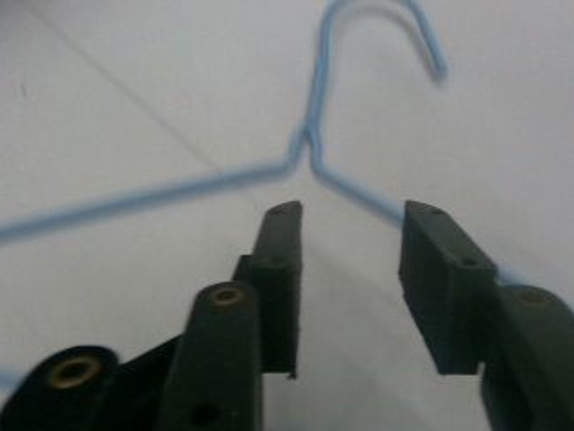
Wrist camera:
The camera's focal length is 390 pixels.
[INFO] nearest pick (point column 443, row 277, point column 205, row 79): Point column 443, row 277
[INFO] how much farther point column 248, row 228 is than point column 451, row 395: 0.031 meters
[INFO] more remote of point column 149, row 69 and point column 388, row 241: Point column 149, row 69
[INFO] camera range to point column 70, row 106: 0.190 meters
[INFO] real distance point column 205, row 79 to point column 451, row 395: 0.167 meters
